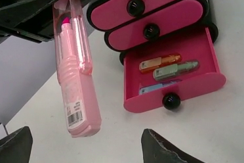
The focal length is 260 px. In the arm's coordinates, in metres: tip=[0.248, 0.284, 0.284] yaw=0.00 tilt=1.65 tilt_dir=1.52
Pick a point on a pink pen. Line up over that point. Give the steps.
Pink pen: at (75, 70)
Spot straight below the gripper: (86, 135)
Gap right in the picture ~ 0.008 m, after correcting for the viewing angle (in raw pixels, the point is left of the landing spot)
Gap up in the picture ~ 0.028 m
Picture right, in the arm's axes = (cos(yaw), sin(yaw)) = (cos(0.00), sin(0.00)) = (1.000, 0.000)
Picture up, in the arm's axes = (-sin(yaw), cos(yaw)) = (0.000, 1.000)
Move = gap right * picture right + gap up * picture up = 0.008 * (1.000, 0.000) + 0.028 * (0.000, 1.000) = (0.008, 0.028) m
Goal = tip + move = (0.248, 0.284) + (0.008, 0.028) = (0.256, 0.312) m
Distance to move = sqrt(0.008**2 + 0.028**2) = 0.029 m
Already lined up (within 0.02 m)? 0.029 >= 0.02, so no
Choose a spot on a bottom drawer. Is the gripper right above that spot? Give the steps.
Bottom drawer: at (195, 85)
Spot straight below the gripper: (86, 135)
Gap right in the picture ~ 0.048 m
Gap up in the picture ~ 0.224 m
Picture right, in the arm's axes = (cos(yaw), sin(yaw)) = (cos(0.00), sin(0.00)) = (1.000, 0.000)
Picture up, in the arm's axes = (-sin(yaw), cos(yaw)) = (0.000, 1.000)
Move = gap right * picture right + gap up * picture up = 0.048 * (1.000, 0.000) + 0.224 * (0.000, 1.000) = (0.048, 0.224) m
Goal = tip + move = (0.248, 0.284) + (0.048, 0.224) = (0.296, 0.508) m
Distance to move = sqrt(0.048**2 + 0.224**2) = 0.229 m
Lined up (within 0.02 m)? 0.229 >= 0.02, so no
